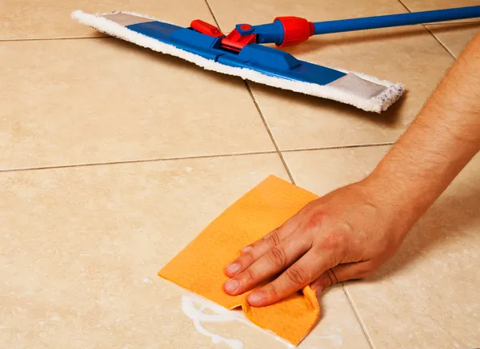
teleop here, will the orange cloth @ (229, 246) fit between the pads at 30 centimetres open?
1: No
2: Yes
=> 2
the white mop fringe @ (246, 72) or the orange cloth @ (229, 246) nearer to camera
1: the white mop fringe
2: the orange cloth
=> 2
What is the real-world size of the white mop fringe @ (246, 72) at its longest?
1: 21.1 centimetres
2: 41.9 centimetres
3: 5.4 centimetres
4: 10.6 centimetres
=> 2
